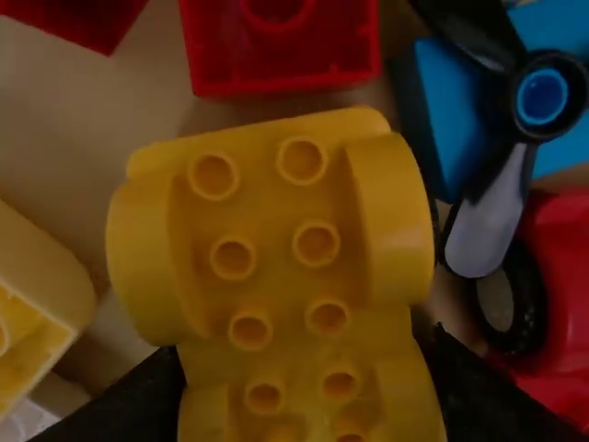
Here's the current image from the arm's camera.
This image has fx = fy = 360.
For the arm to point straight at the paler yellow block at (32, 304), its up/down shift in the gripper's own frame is 25mm up.
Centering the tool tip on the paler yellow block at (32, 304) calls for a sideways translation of 57mm to the left.
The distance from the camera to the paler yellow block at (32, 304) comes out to 74mm.
